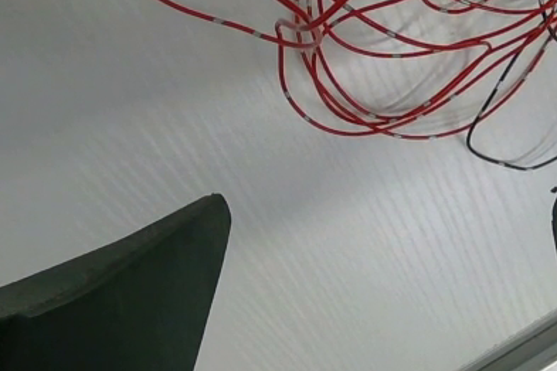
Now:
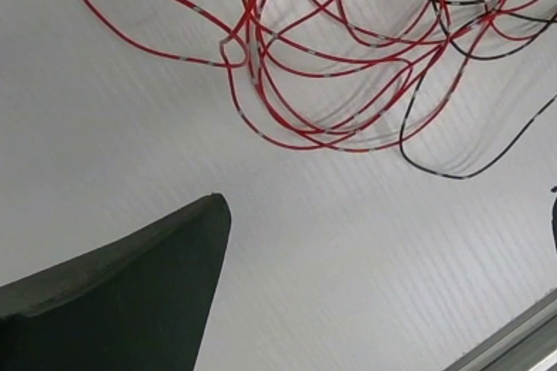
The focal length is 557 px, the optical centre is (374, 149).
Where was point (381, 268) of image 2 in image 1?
[424, 262]
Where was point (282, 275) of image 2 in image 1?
[315, 268]
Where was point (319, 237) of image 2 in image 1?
[360, 229]
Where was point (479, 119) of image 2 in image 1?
[556, 105]
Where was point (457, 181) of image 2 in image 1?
[519, 172]
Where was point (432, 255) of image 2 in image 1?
[480, 249]
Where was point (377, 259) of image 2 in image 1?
[420, 253]
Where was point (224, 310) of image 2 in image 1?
[247, 304]
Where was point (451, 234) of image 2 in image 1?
[503, 228]
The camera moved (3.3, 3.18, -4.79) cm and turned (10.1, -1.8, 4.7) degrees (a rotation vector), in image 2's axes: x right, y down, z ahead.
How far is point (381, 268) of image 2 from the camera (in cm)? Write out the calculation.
Match in image 1: (424, 262)
Lens distortion: small
Without the rotation = (424, 262) rotated by (-10.1, 1.8, -4.7) degrees = (459, 364)
Shift in y = 364 - 268 = 96 px
Pixels from centre = 364 - 149 = 215 px
Depth = (focal length × move down - pixels from centre × move ahead) / shift = (557 × 3.18 - 215 × (-4.79)) / 96 = (1771.26 - (-1029.85)) / 96 = 2801.11 / 96 = 29.2 cm
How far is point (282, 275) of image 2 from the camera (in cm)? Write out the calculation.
Match in image 1: (315, 268)
Lens distortion: small
Without the rotation = (315, 268) rotated by (-10.1, 1.8, -4.7) degrees = (344, 379)
Shift in y = 379 - 275 = 104 px
Pixels from centre = 379 - 149 = 230 px
Depth = (focal length × move down - pixels from centre × move ahead) / shift = (557 × 3.18 - 230 × (-4.79)) / 104 = (1771.26 - (-1101.7)) / 104 = 2872.96 / 104 = 27.6 cm
